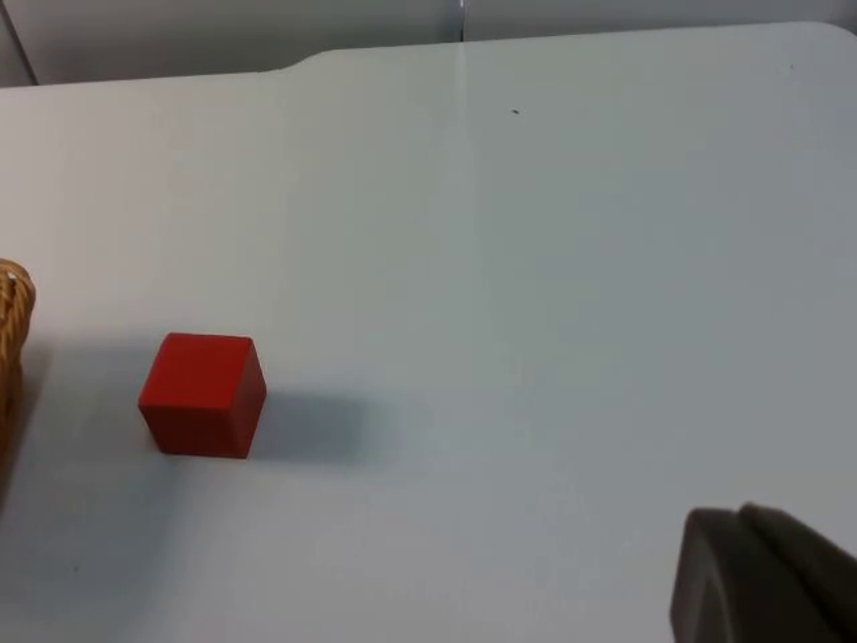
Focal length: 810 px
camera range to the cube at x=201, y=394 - 42.8 centimetres
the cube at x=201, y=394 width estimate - 7.0 centimetres
